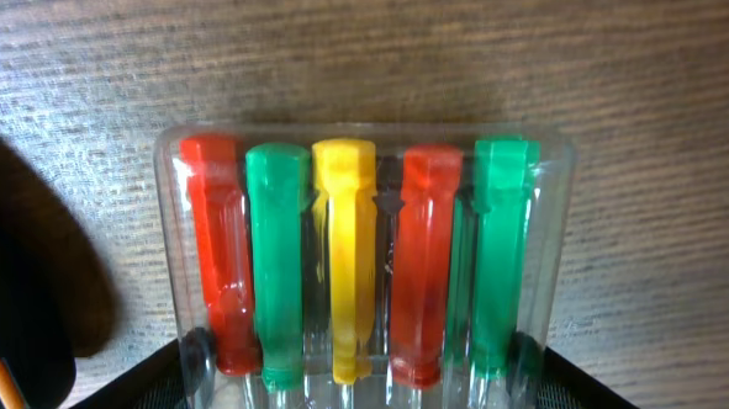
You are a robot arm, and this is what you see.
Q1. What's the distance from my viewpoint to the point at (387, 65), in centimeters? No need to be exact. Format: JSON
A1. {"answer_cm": 8}

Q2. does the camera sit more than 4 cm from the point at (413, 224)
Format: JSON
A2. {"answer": true}

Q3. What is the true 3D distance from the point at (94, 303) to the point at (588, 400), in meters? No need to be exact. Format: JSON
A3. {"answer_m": 0.11}

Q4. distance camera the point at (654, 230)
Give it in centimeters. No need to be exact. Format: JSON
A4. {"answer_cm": 9}

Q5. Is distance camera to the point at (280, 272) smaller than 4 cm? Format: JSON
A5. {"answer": false}

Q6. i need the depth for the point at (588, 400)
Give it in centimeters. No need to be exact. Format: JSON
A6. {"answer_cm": 6}

